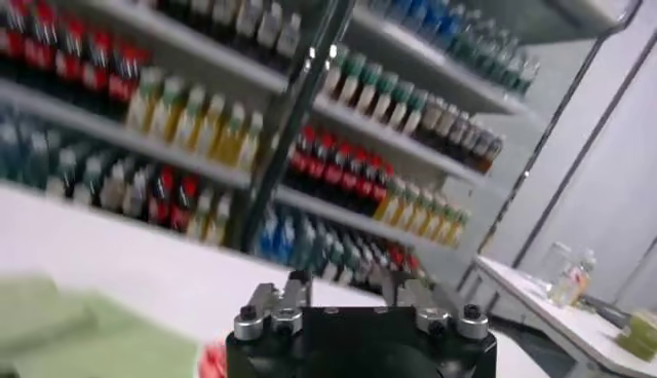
[INFO] measured depth of pixel 110,232: 0.425 m
[INFO] nearer of pixel 582,39 and pixel 217,136: Pixel 217,136
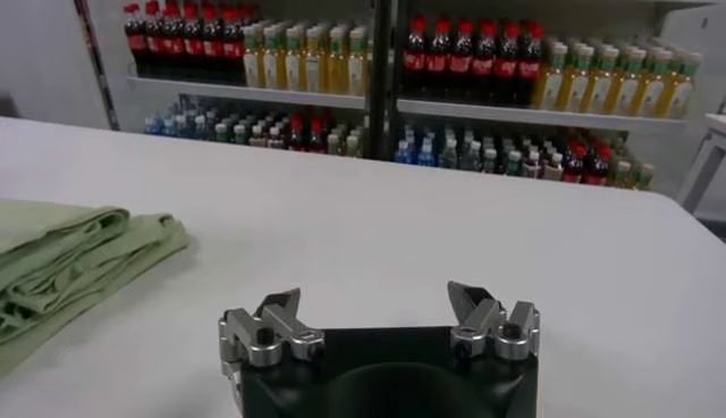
[INFO] measured depth of pixel 99,202: 0.452 m
[INFO] nearer of pixel 701,270 and pixel 564,100: Pixel 701,270
